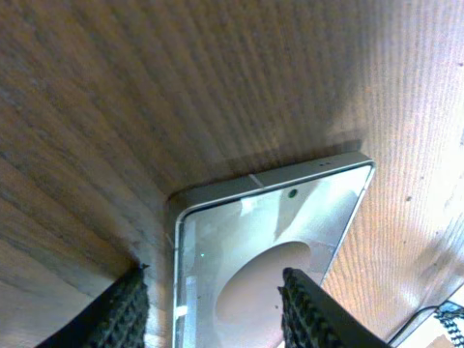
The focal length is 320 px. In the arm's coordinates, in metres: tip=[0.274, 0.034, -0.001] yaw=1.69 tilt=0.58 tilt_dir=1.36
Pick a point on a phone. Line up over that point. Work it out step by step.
Phone: at (266, 232)
Spot straight below the gripper: (205, 268)
Gap right in the image ≈ 0.023 m
Gap up in the image ≈ 0.004 m
Image right, in the arm's axes = (cos(yaw), sin(yaw)) = (cos(1.69), sin(1.69)) = (-0.119, 0.993)
Image up, in the arm's axes = (-sin(yaw), cos(yaw)) = (-0.993, -0.119)
Move = gap right × image right + gap up × image up = 0.023 × (-0.119, 0.993) + 0.004 × (-0.993, -0.119) = (-0.007, 0.022) m
Target = tip + move = (0.274, 0.034) + (-0.007, 0.022) = (0.267, 0.056) m
Length of the move = √((-0.007)² + 0.022²) = 0.023 m
Lined up before the move (within 0.02 m)? 0.023 ≥ 0.02, so no
